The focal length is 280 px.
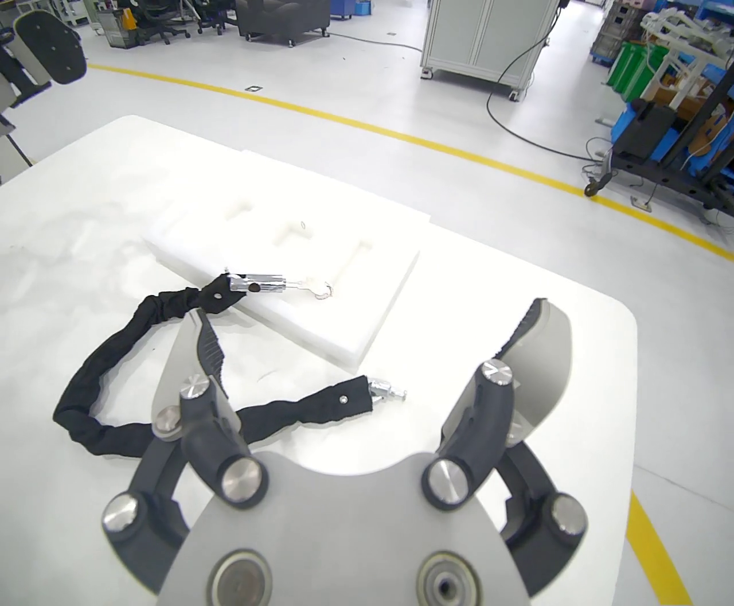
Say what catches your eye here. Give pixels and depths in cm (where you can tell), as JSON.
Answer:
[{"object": "key", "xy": [307, 284], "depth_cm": 29.3}, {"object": "tiny ring", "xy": [328, 291]}]

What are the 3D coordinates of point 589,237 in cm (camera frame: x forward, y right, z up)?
(131.0, 117.2, 28.7)

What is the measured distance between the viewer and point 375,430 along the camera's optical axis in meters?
0.252

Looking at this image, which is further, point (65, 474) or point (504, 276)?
point (504, 276)

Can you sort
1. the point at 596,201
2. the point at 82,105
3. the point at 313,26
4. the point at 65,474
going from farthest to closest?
the point at 313,26 > the point at 82,105 > the point at 596,201 > the point at 65,474

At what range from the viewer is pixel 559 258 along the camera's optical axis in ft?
4.012

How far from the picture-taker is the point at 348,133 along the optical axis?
181.8cm

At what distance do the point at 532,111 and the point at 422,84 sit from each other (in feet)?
3.280

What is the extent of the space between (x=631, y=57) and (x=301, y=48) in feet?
12.160

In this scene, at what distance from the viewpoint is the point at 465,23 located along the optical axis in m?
2.069

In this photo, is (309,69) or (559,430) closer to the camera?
(559,430)

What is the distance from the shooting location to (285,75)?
2427mm

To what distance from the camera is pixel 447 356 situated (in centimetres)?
29.4

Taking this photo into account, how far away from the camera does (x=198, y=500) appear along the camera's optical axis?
0.718 feet

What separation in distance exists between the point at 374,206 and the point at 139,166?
16.86 inches

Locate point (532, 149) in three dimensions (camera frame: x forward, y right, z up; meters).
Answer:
(1.818, 1.218, 1.008)

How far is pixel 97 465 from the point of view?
0.750 ft

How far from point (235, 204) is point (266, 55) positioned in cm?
347.5
